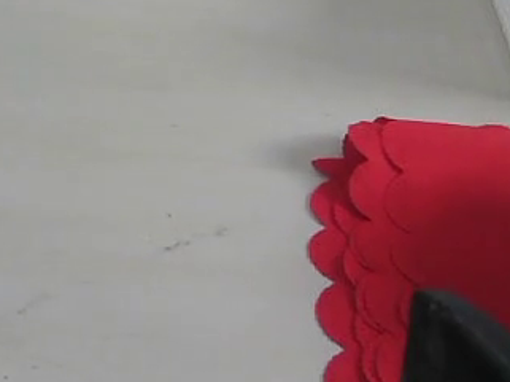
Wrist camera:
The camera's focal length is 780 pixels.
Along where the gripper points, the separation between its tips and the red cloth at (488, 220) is 21.2 cm.
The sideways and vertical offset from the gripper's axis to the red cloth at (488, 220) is 14.1 cm to the right and 8.6 cm down.
